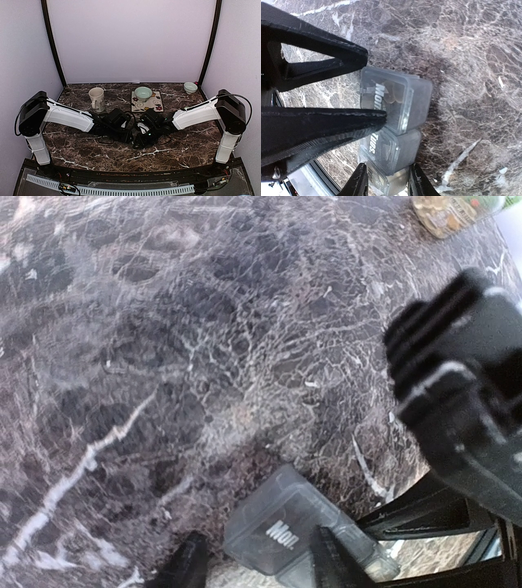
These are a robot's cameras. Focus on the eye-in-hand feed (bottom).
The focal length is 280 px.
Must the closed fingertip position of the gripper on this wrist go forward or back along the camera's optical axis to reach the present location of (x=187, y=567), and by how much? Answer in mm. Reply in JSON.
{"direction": "back", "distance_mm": 23}

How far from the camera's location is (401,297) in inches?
6.14

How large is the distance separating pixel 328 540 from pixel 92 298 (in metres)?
0.125

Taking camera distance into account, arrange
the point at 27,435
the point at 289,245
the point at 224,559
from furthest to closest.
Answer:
the point at 289,245, the point at 224,559, the point at 27,435

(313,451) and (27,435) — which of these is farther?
(313,451)

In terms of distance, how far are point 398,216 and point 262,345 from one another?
16.6 centimetres

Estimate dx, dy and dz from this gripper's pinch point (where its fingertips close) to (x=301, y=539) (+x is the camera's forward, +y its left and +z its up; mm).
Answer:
(2, -15, -1)

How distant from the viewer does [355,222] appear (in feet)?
0.486

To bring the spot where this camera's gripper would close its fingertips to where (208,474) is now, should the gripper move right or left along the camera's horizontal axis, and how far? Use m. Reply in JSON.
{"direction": "left", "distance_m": 0.021}

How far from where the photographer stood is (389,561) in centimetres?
10.6

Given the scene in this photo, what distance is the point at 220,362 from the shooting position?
11.3 centimetres

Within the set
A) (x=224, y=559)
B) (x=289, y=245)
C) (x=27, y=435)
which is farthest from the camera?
(x=289, y=245)

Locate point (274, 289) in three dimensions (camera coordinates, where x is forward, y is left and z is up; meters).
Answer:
(0.124, -0.010, 0.048)

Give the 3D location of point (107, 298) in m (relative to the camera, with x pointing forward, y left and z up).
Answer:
(0.098, 0.059, 0.038)

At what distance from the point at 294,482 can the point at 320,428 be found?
3.8cm

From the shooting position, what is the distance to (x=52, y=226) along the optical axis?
0.291ft

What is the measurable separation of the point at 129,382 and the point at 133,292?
0.037 metres

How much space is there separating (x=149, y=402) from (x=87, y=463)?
34 mm

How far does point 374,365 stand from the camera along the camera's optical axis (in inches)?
5.58

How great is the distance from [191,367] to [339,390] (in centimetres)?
7.1

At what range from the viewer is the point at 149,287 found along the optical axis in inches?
4.12

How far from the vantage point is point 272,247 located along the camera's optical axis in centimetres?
12.5

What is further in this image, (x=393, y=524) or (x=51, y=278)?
(x=393, y=524)

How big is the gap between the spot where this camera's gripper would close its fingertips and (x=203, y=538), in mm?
23

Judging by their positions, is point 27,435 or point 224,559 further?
point 224,559

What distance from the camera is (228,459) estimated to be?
11.2 cm

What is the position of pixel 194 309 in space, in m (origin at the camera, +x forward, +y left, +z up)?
(0.111, 0.025, 0.034)
